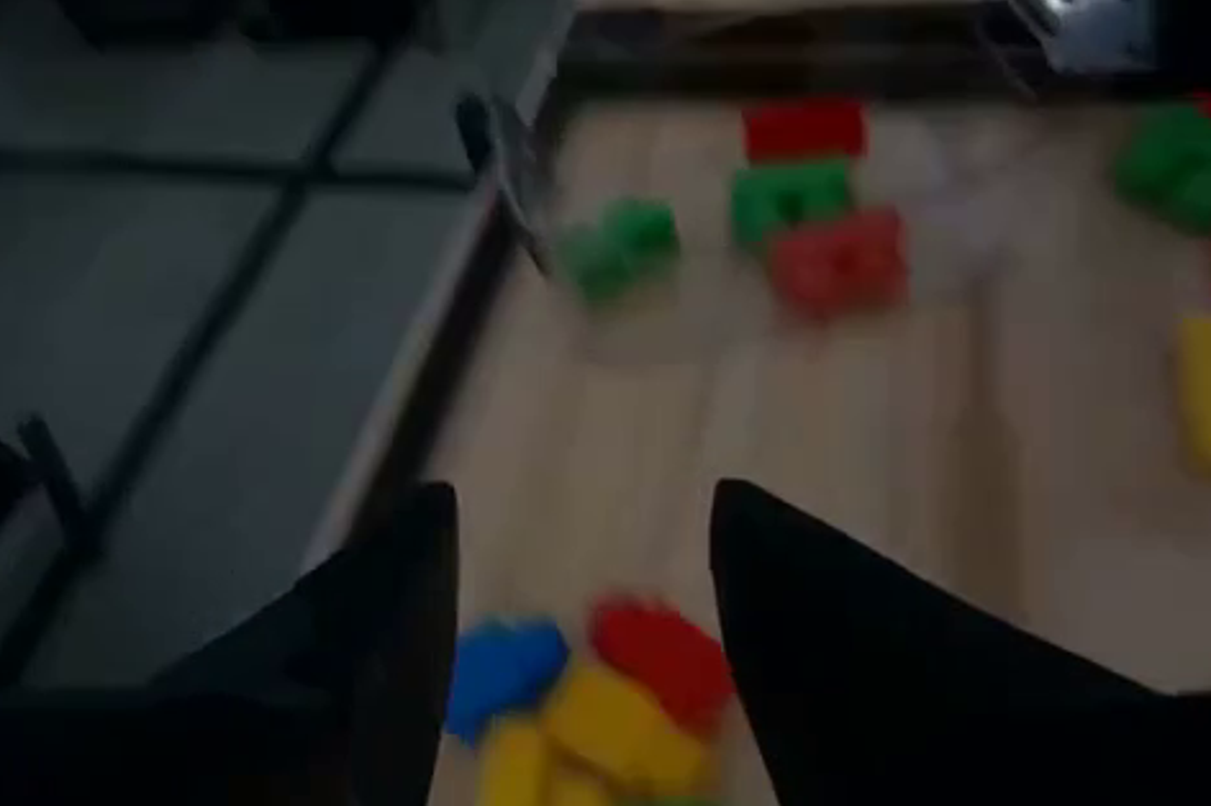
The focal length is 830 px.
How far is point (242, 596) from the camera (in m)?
1.386
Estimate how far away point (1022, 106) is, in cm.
47.8
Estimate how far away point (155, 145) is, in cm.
222.8
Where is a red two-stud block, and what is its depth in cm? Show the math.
Position in the image: (837, 270)
Opposite edges: (772, 280), (902, 251)
Apparent span = sqrt((902 - 772)**2 + (280 - 251)**2) = 133 px
Physical span ~ 6.4 cm
Depth = focal length * physical span / apparent span = 830 * 6.4 / 133 = 39.9 cm
